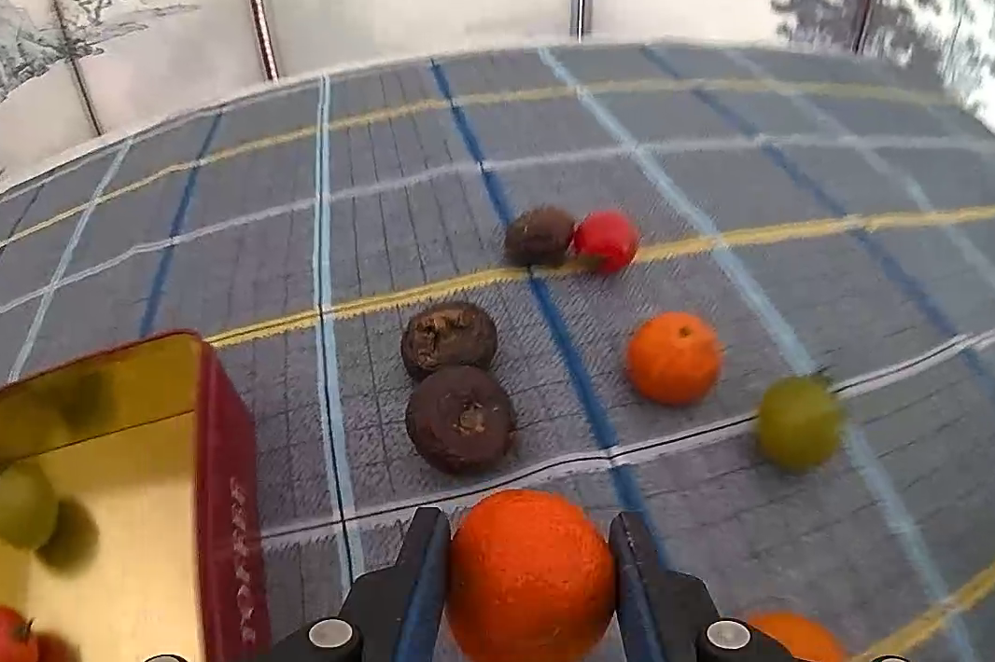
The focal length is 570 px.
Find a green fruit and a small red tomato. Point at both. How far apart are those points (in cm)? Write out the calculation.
Green fruit: pixel (801, 420), depth ≈ 19.0 cm
Small red tomato: pixel (604, 239), depth ≈ 26.1 cm
Difference in the image plane ≈ 10.1 cm
Depth difference = 26.1 - 19.0 = 7.1 cm
Straight-line distance = √(difference in the image plane² + depth difference²) = √(10.1² + 7.1²) = 12.3 cm
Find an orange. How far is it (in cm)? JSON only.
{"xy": [531, 575], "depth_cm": 9.7}
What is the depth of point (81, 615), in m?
0.162
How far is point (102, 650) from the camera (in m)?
0.155
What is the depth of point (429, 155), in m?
0.356
